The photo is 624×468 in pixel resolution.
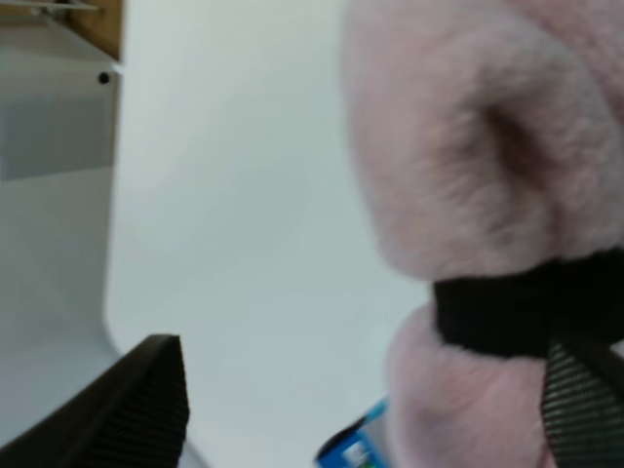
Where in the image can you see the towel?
(478,145)

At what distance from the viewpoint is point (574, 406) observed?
9.7 cm
